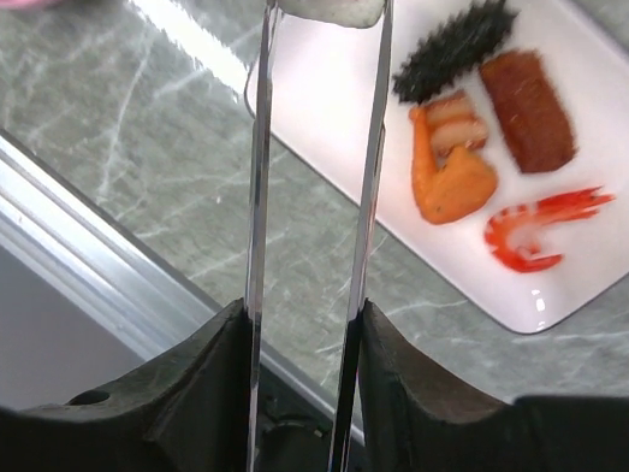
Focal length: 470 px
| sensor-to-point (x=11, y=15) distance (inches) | 13.3 |
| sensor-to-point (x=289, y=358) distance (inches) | 15.3 |
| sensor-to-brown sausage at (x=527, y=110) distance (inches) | 10.3 |
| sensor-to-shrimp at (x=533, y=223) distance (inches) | 11.3 |
